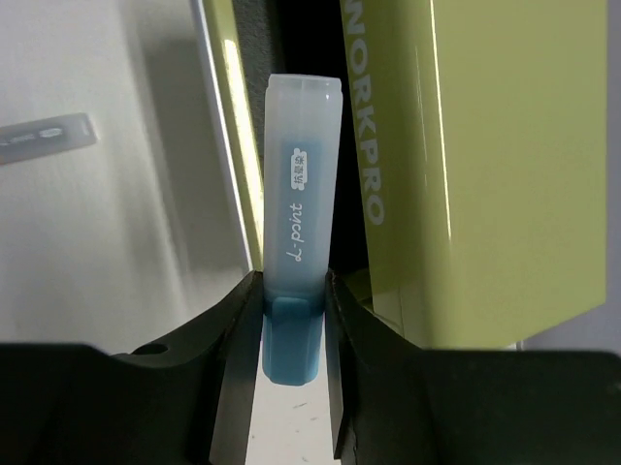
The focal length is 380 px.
**Question:** Tell me how wide the light blue pen is. Use meters. Tell me briefly.
**Answer:** 0.021 m

**Question:** The length of the light blue pen is what? Use meters. Tell me briefly.
**Answer:** Approximately 0.106 m.

